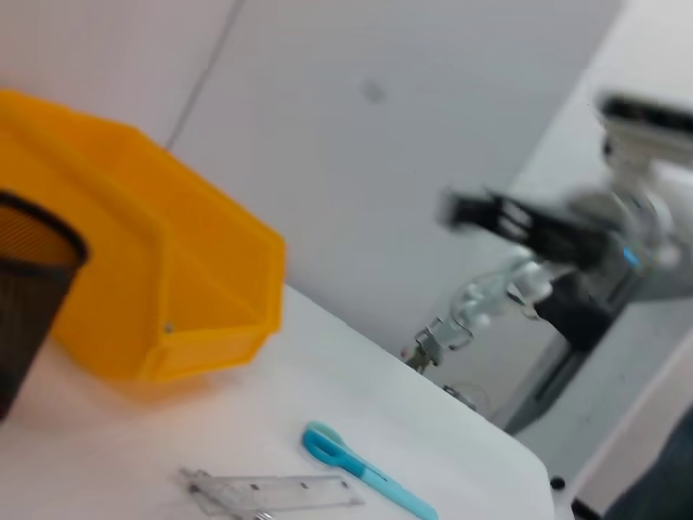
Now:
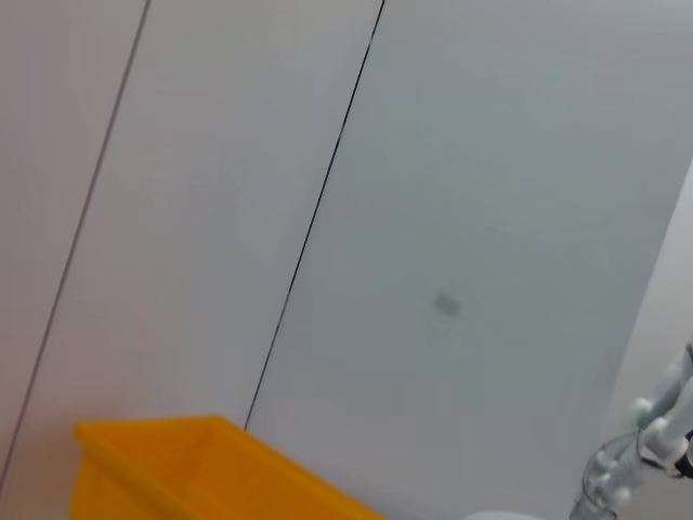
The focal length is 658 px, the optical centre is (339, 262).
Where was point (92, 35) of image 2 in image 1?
out of view
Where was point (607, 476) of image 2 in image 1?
[473, 302]
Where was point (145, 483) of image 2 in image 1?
[61, 150]
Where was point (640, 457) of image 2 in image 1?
[506, 291]
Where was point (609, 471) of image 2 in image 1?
[475, 299]
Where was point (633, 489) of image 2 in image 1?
[493, 317]
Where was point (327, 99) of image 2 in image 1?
out of view
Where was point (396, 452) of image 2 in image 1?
[297, 220]
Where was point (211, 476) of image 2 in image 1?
[122, 182]
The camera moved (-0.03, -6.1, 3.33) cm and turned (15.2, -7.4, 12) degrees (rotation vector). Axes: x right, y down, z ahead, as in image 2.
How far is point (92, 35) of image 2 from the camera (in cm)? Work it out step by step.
In image 1: out of view, so can't triangulate
Estimated depth ≈ 47.7 cm
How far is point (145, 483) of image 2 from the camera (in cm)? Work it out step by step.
In image 1: (61, 150)
Lens distortion: small
Without the rotation = (61, 150) rotated by (-15.2, 7.4, -12) degrees = (158, 375)
Parallax in y = 375 - 483 = -108 px
Pixels from centre = 375 - 262 = 113 px
Depth = (focal length · move down - pixels from centre · move ahead) / parallax = (658 · (-6.1) - 113 · 3.33) / (-108) = (-4013.8 - 376.29) / (-108) = -4390.09 / (-108) = 40.6 cm
